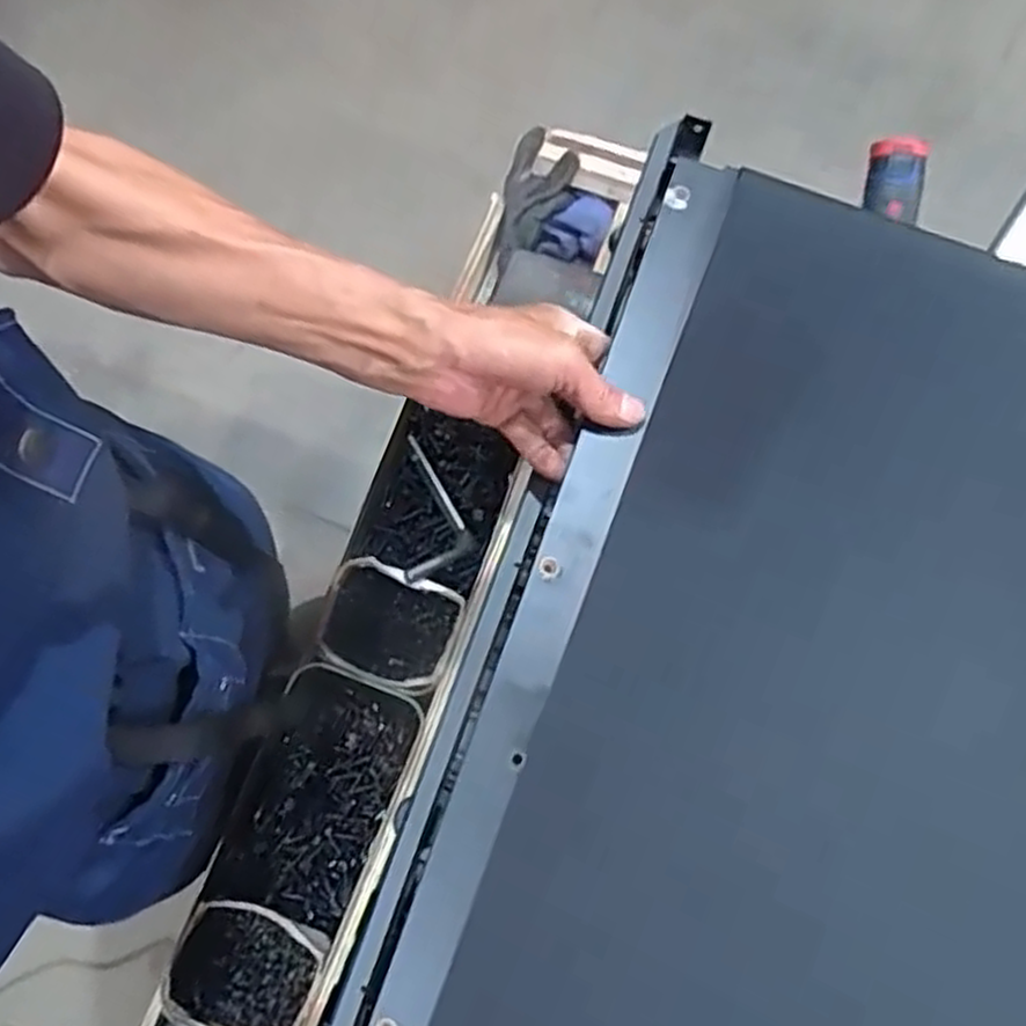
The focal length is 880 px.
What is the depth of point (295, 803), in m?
0.76
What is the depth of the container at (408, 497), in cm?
85.3
